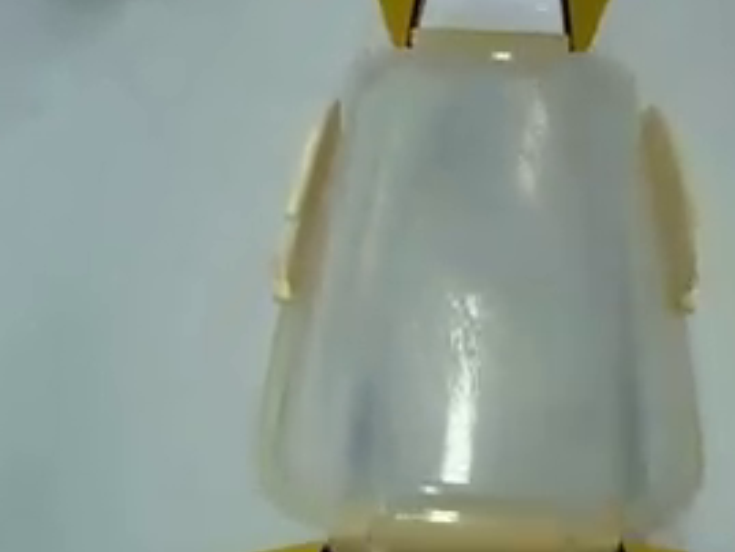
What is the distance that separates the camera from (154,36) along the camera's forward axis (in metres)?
0.450

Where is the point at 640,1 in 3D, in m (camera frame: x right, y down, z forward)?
(0.181, -0.195, 0.339)

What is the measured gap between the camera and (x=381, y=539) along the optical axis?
0.109 metres

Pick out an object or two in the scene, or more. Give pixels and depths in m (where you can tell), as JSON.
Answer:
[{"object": "white table", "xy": [23, 326], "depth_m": 0.305}, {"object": "clear plastic container", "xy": [474, 299]}]

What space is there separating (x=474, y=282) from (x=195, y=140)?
23.0 centimetres

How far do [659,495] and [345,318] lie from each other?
0.397 ft

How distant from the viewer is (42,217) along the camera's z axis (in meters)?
0.354

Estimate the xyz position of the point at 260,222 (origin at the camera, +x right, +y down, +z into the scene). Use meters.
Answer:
(-0.056, -0.027, 0.297)

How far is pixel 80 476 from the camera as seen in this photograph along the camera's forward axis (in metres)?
0.243

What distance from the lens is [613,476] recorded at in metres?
0.157

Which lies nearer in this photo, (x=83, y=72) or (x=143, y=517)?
(x=143, y=517)

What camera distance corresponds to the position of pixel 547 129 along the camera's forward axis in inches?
8.64

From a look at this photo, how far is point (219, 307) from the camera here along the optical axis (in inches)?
10.77

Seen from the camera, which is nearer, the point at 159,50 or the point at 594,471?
the point at 594,471

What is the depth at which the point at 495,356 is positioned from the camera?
0.181m

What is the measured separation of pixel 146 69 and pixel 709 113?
403mm

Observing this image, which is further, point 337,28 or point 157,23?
point 157,23

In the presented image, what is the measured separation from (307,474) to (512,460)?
0.067 metres
